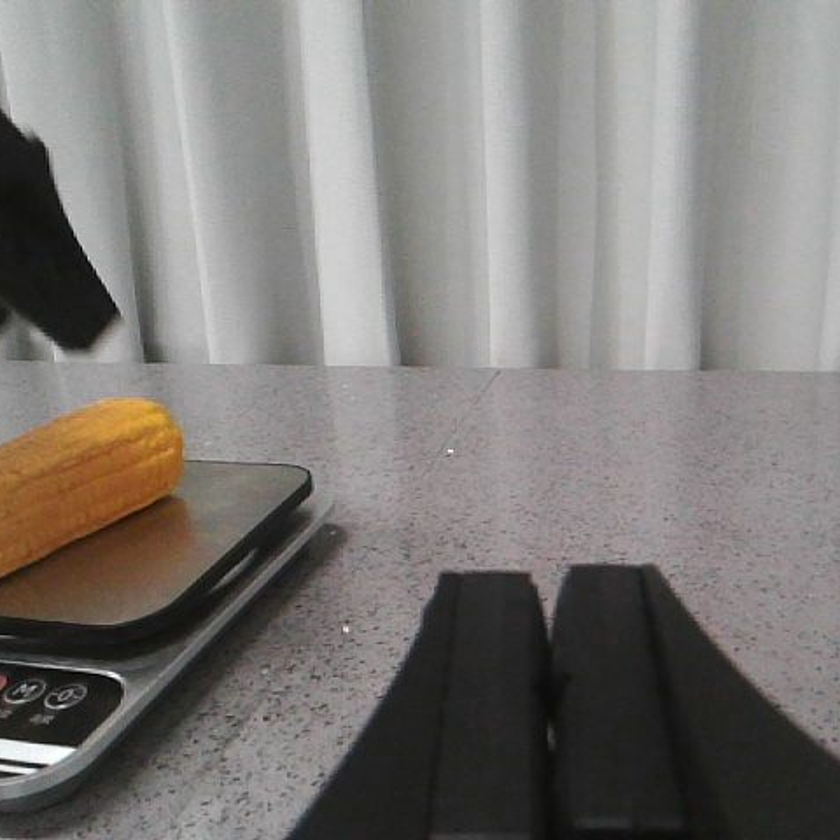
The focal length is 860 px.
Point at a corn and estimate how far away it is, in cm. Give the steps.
Location: (97, 464)
Edges: (41, 426), (88, 532)
Apparent size = √((88 - 41)² + (532 - 426)²) = 116 px
True size ≈ 4.6 cm
Depth = focal length · true size / apparent size = 860 · 4.6 / 116 = 34.1 cm
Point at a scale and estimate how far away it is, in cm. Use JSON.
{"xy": [88, 630], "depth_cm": 29.2}
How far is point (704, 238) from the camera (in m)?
0.701
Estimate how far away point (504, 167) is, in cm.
69.7
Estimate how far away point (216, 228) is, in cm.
74.5
